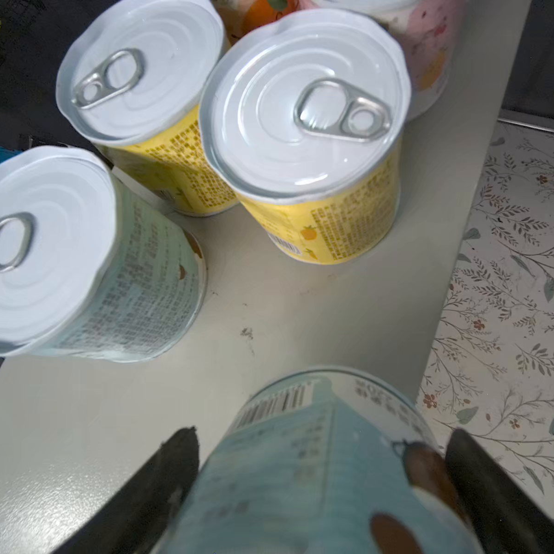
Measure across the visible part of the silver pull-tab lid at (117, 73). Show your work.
Real size ≈ 3.4 cm
Opposite edges: (77, 106), (142, 54)
Size in pixels = sqrt((142 - 77)^2 + (106 - 54)^2) = 83 px
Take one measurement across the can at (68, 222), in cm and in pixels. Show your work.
Real size ≈ 7.4 cm
Opposite edges: (63, 354), (72, 148)
Size in pixels = sqrt((72 - 63)^2 + (354 - 148)^2) = 206 px
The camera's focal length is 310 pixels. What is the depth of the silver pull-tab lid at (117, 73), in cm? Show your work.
Distance from the camera = focal length * real size / size in pixels = 310 * 3.4 / 83 = 12.7 cm
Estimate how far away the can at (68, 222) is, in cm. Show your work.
Distance from the camera = focal length * real size / size in pixels = 310 * 7.4 / 206 = 11.1 cm
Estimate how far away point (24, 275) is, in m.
0.110
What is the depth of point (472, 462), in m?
0.079
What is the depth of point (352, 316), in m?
0.146
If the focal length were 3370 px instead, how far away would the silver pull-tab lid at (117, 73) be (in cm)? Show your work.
Distance from the camera = focal length * real size / size in pixels = 3370 * 3.4 / 83 = 138.0 cm
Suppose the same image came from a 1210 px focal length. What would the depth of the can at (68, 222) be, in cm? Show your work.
Distance from the camera = focal length * real size / size in pixels = 1210 * 7.4 / 206 = 43.5 cm
